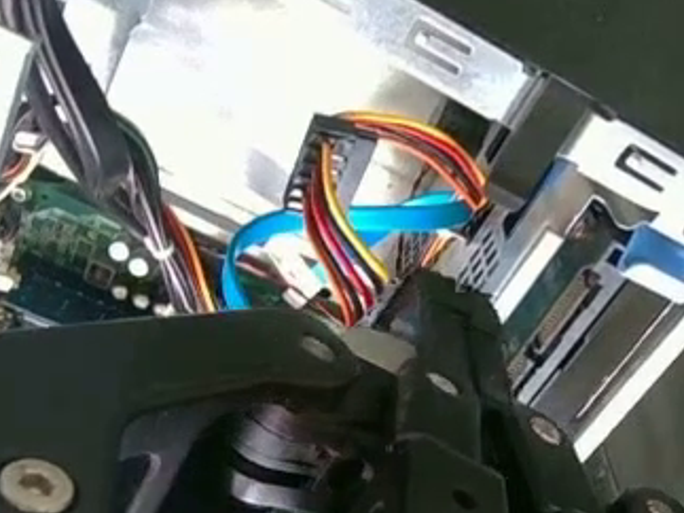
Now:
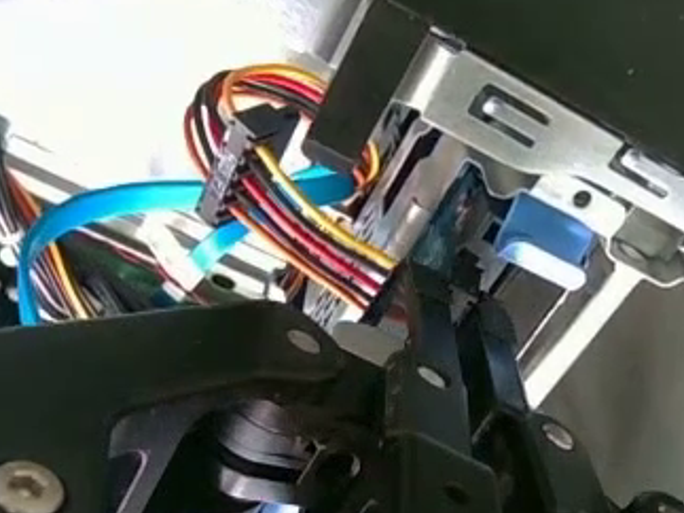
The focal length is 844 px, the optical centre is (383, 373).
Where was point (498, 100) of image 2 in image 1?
[638, 156]
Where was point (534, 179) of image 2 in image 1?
[654, 214]
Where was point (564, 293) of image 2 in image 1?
[669, 305]
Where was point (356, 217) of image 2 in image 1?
[471, 238]
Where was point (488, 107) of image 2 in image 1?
[629, 161]
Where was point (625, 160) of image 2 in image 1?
out of view
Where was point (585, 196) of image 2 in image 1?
out of view
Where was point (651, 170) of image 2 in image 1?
out of view
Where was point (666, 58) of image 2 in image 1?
out of view
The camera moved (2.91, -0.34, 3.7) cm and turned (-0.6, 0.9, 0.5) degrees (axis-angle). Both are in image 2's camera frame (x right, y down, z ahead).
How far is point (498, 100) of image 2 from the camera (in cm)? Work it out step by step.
Same point in image 1: (638, 156)
Lens distortion: small
With the camera's turn undone = (638, 156) rotated by (0.6, -0.9, -0.5) degrees = (622, 145)
Parallax in x = 622 - 498 = 124 px
Pixels from centre = 622 - 383 = 239 px
Depth = (focal length * move right - pixels from centre * move ahead) / parallax = (844 * 2.91 - 239 * 3.7) / 124 = (2456.04 - 884.3) / 124 = 1571.74 / 124 = 12.7 cm
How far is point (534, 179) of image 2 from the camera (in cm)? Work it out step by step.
Same point in image 1: (654, 214)
Lens distortion: small
With the camera's turn undone = (654, 214) rotated by (0.6, -0.9, -0.5) degrees = (639, 203)
Parallax in x = 639 - 534 = 105 px
Pixels from centre = 639 - 383 = 256 px
Depth = (focal length * move right - pixels from centre * move ahead) / parallax = (844 * 2.91 - 256 * 3.7) / 105 = (2456.04 - 947.2) / 105 = 1508.84 / 105 = 14.4 cm
